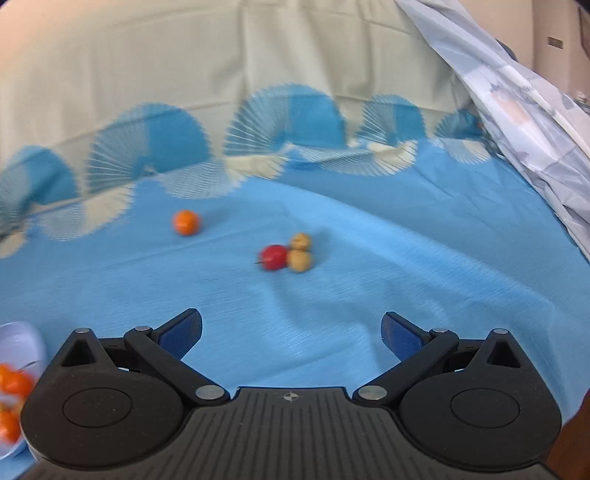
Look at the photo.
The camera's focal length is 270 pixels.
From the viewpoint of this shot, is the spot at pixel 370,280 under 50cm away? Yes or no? Yes.
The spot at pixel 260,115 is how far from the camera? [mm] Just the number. 509
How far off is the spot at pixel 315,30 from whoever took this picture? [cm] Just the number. 44.9
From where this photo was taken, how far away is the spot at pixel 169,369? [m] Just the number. 0.065
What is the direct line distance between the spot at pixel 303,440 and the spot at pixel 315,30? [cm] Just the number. 64.0
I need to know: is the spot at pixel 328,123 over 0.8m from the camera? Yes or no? No.
